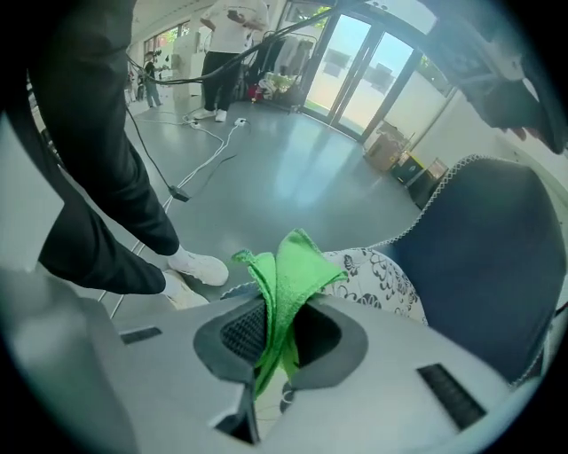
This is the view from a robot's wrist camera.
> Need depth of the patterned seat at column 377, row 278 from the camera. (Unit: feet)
0.6 feet
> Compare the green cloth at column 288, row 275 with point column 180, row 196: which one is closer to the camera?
The green cloth at column 288, row 275
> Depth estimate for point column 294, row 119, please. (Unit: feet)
6.2 feet
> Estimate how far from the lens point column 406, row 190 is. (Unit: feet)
6.3 feet
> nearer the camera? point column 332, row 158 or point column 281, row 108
Point column 332, row 158
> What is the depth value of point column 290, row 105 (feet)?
6.8 feet
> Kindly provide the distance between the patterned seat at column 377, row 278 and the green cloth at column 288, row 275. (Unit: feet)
0.6 feet
